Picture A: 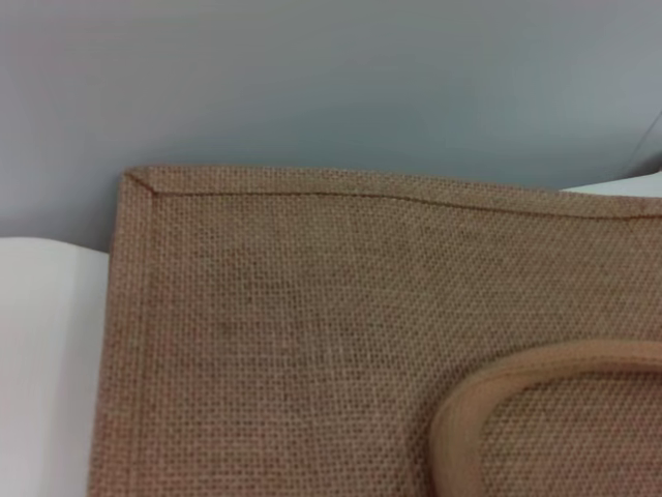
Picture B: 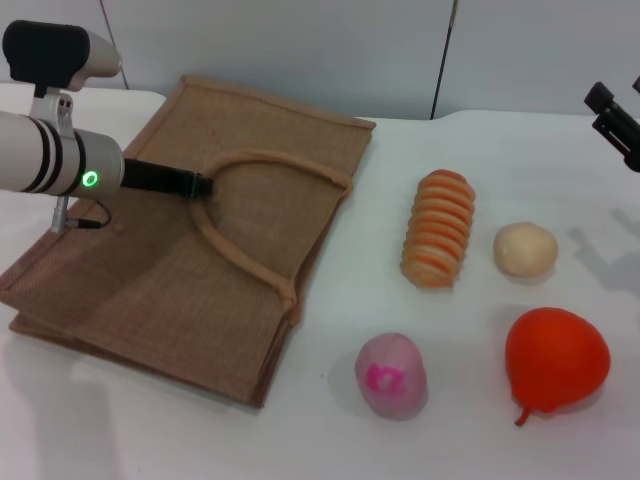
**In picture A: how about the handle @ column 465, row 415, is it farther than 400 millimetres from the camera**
no

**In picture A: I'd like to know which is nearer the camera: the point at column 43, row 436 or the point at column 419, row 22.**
the point at column 43, row 436

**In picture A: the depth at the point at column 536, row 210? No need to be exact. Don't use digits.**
three hundred two millimetres

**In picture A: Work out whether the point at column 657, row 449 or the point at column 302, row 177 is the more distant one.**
the point at column 302, row 177

